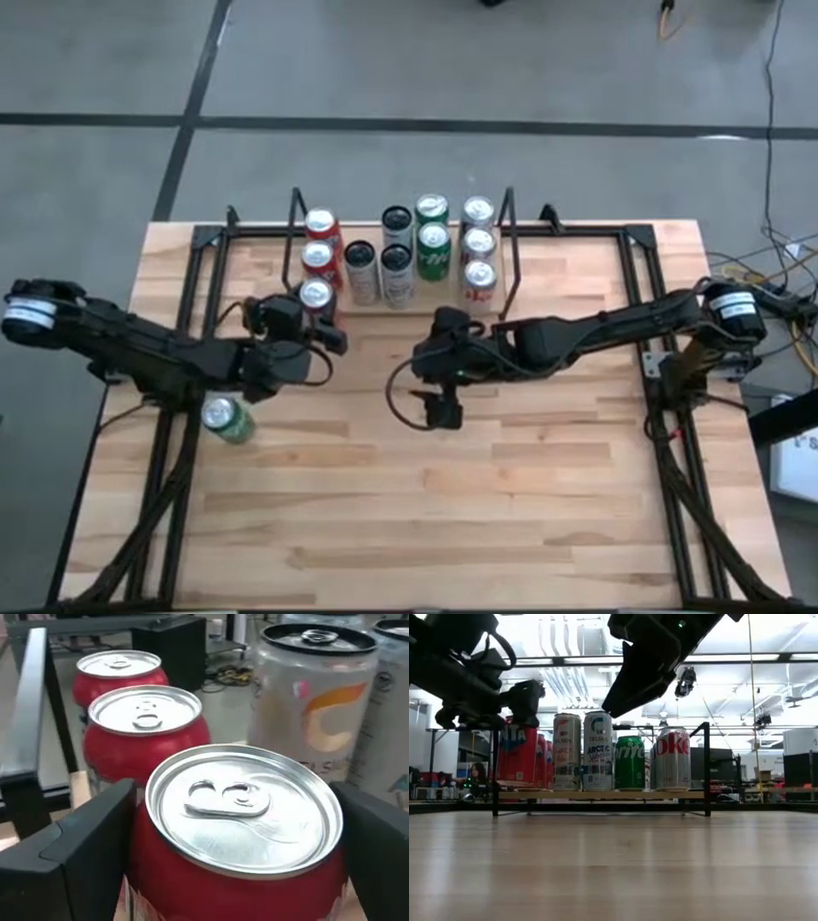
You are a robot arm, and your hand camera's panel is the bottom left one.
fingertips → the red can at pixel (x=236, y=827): 24 mm.
